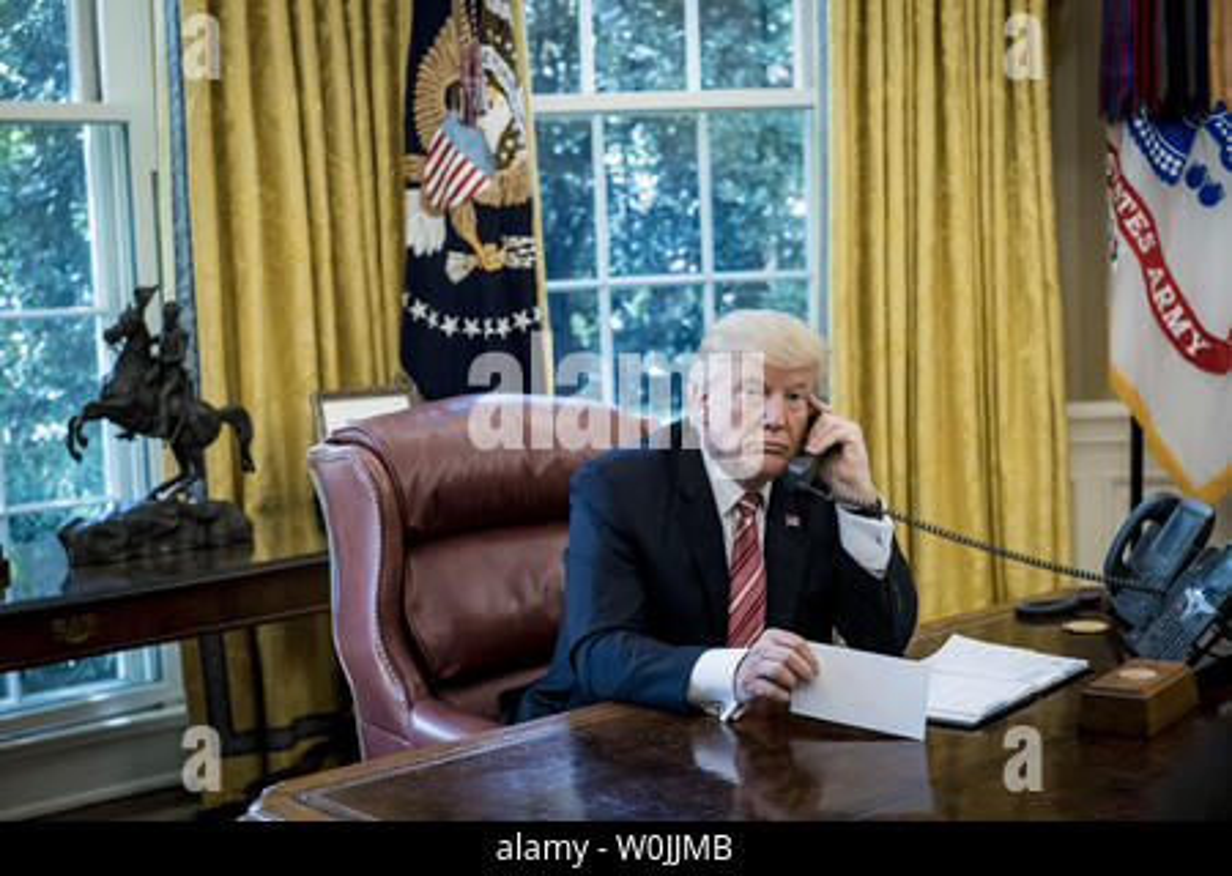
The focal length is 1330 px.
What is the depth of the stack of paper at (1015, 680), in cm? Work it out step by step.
Edge pixels: (923, 658), (1083, 673)
Actual size: about 20.6 cm
Apparent size = sqrt((1083 - 923)^2 + (673 - 658)^2) = 161 px
Depth = focal length * actual size / apparent size = 1330 * 20.6 / 161 = 170.2 cm
